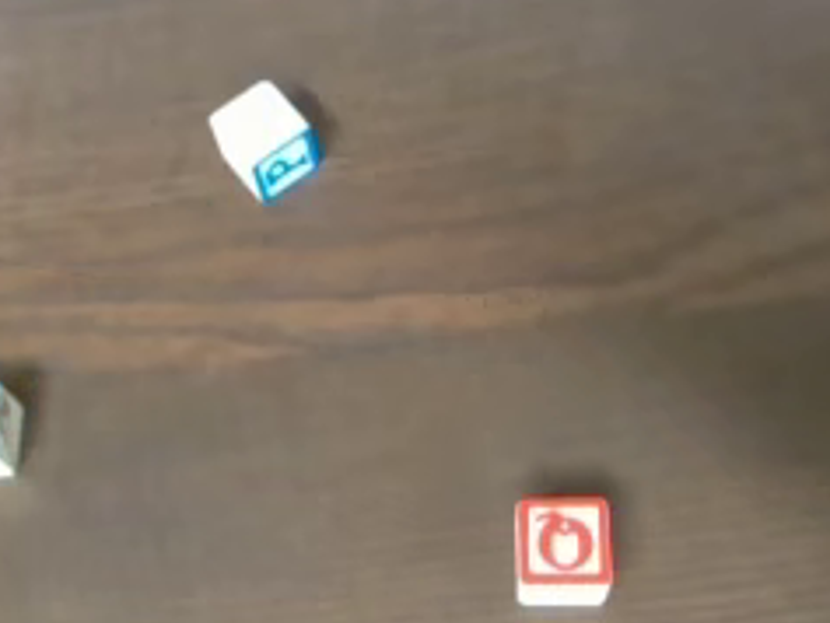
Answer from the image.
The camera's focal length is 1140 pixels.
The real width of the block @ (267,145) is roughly 3.5 centimetres.
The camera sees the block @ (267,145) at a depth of 45.1 centimetres.
